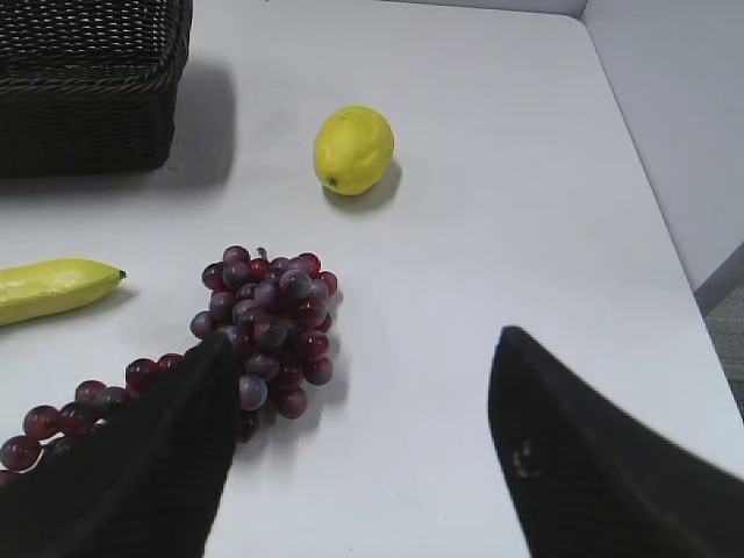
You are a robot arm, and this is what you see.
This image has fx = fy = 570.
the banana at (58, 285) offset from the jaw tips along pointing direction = 8.9 inches
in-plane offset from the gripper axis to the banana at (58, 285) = left by 7.5 inches / down by 3.6 inches
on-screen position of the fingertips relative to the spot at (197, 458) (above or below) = above
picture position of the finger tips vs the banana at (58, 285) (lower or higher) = lower
